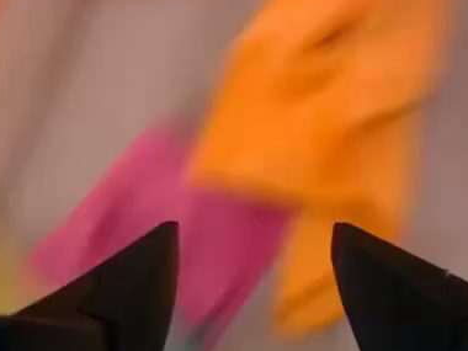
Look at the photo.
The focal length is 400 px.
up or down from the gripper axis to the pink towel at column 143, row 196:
down
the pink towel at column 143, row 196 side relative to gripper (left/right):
left
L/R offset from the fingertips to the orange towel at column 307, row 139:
right by 0.048 meters
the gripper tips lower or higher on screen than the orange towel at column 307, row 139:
lower
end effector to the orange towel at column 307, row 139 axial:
0.188 meters
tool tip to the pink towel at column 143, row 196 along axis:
0.173 meters
